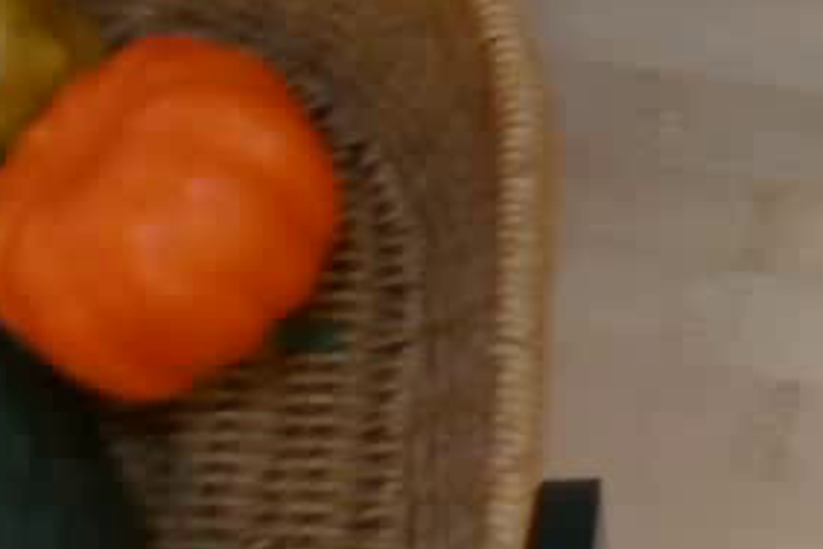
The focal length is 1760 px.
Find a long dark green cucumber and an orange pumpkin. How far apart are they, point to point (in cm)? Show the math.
Long dark green cucumber: at (13, 471), depth ≈ 36.6 cm
Orange pumpkin: at (156, 217), depth ≈ 35.9 cm
Difference across the image ≈ 6.1 cm
Depth difference = 36.6 − 35.9 = 0.7 cm
Distance = √(difference across the image² + depth difference²) = √(6.1² + 0.7²) = 6.1 cm
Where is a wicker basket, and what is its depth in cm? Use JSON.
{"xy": [339, 494], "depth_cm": 40.0}
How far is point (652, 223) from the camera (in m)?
0.423
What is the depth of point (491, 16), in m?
0.358
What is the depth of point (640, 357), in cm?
41.0
